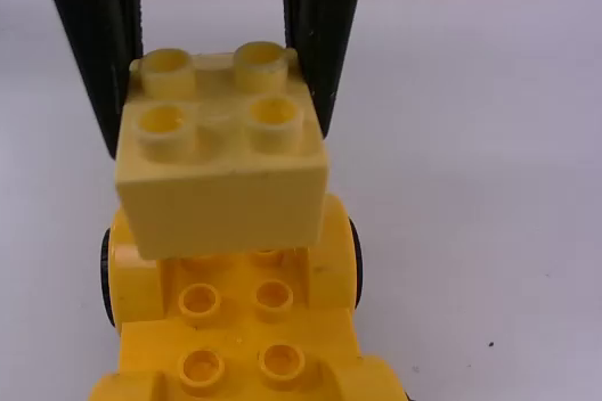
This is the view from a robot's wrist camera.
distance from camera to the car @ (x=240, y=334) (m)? 0.098 metres
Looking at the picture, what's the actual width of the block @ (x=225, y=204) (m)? 0.032 metres
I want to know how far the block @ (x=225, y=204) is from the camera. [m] 0.072 metres
